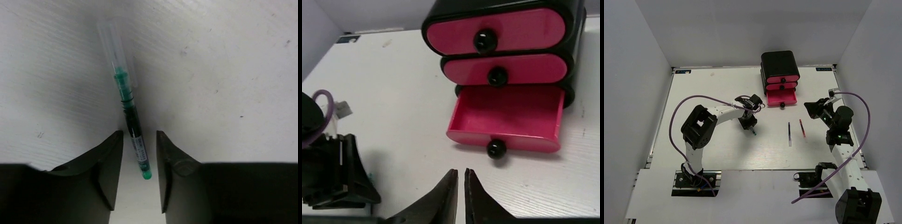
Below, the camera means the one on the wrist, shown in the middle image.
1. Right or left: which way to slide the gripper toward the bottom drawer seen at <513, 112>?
Right.
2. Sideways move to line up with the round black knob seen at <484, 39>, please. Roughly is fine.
Right: 2 cm.
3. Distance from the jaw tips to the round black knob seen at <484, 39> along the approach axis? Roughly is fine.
About 20 cm.
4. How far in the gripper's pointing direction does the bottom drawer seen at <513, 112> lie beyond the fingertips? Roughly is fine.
About 22 cm.
